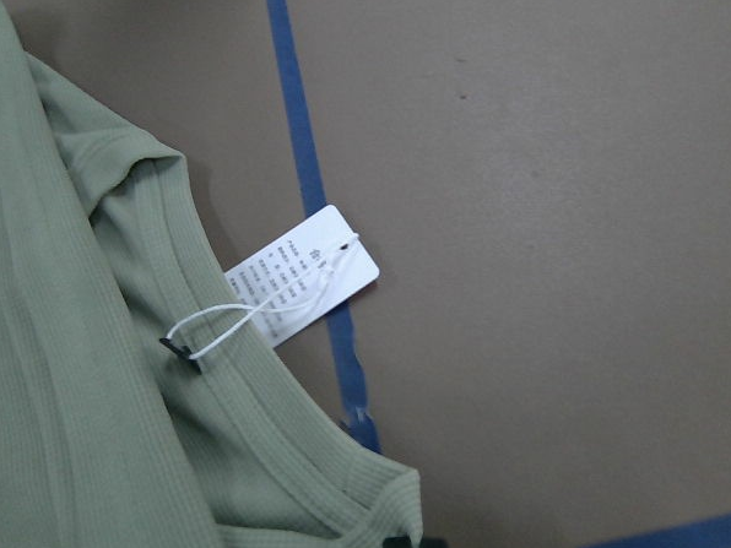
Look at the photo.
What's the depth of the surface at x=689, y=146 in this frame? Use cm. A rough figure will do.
22cm
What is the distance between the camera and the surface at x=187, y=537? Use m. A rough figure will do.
0.18m
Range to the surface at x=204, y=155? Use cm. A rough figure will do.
26cm
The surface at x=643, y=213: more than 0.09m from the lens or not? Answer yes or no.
yes
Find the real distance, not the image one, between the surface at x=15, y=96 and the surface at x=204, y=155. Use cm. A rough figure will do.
10cm
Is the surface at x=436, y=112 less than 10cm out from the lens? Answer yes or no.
no
